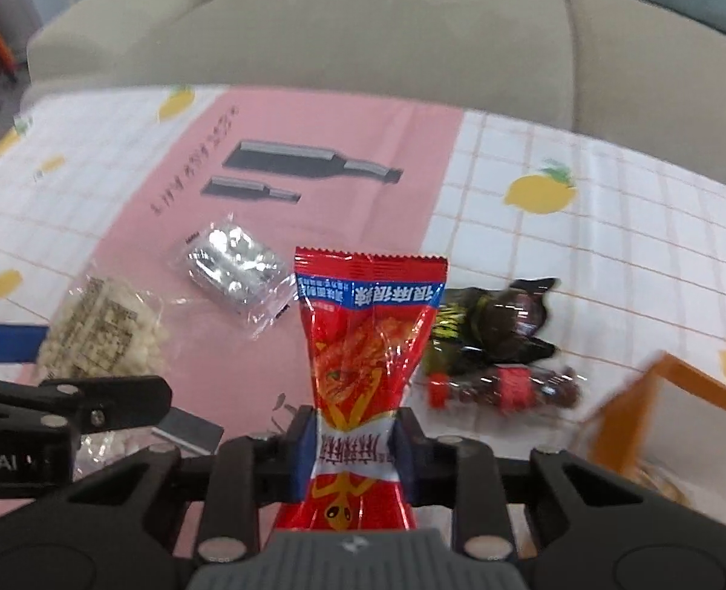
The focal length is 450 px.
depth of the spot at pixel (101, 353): 140 mm.
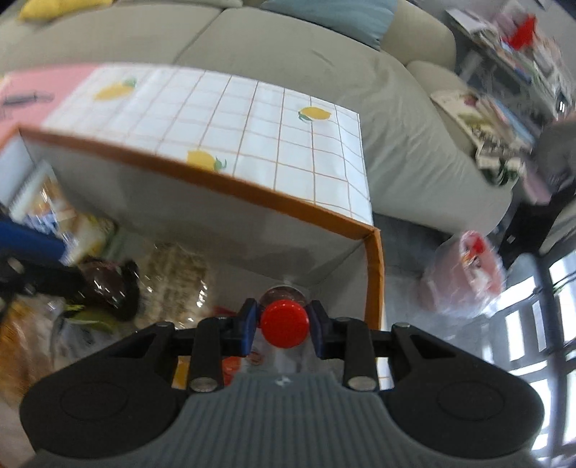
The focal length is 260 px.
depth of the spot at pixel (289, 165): 325 mm.
